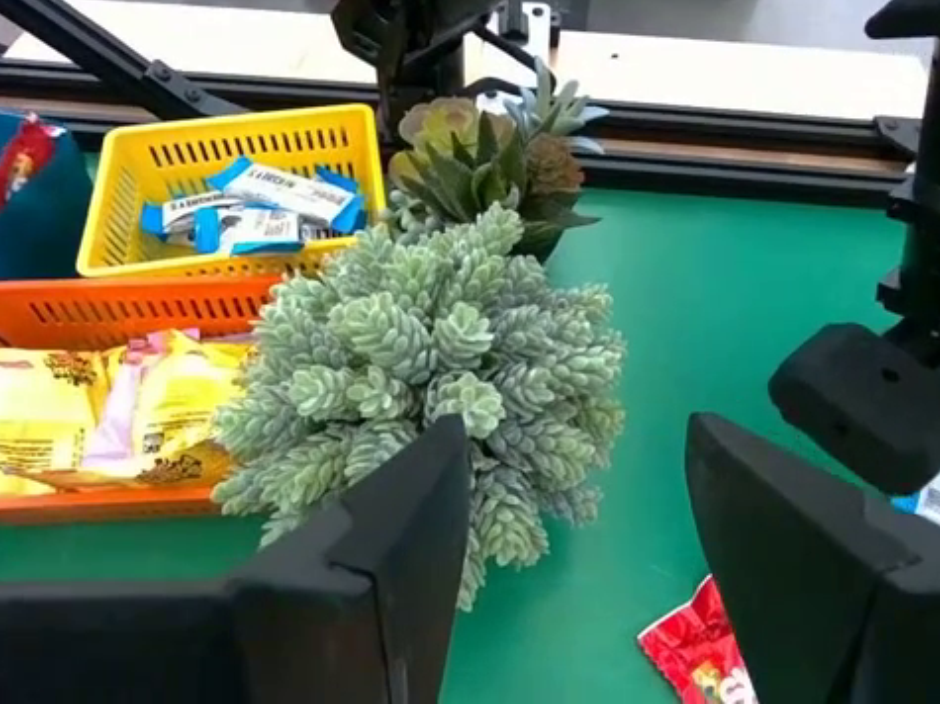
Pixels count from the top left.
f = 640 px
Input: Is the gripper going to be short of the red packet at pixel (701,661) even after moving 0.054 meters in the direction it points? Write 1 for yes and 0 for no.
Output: 1
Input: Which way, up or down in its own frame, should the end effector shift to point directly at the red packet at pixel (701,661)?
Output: down
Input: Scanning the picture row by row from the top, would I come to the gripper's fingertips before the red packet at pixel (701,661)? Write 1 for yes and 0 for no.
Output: 1
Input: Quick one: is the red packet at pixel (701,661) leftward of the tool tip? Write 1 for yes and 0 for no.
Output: 0
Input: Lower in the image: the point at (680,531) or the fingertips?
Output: the point at (680,531)
